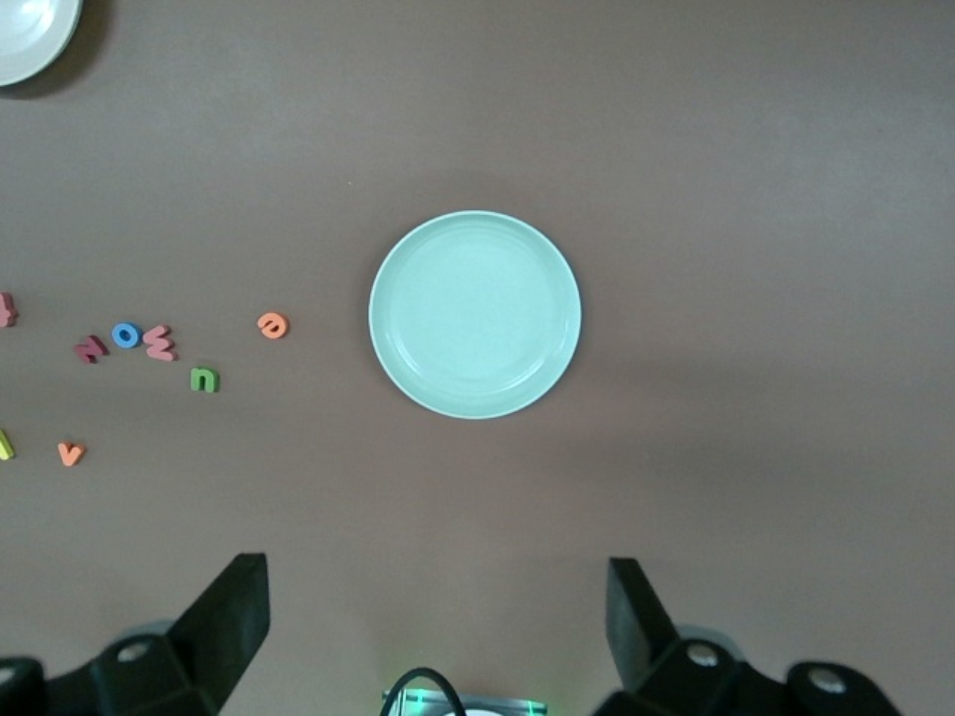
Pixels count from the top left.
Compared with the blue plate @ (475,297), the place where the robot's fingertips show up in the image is lower.
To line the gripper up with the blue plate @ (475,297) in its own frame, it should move 0.9 centimeters to the right and 7.4 centimeters up.
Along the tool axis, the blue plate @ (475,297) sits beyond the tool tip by 40.5 centimeters.
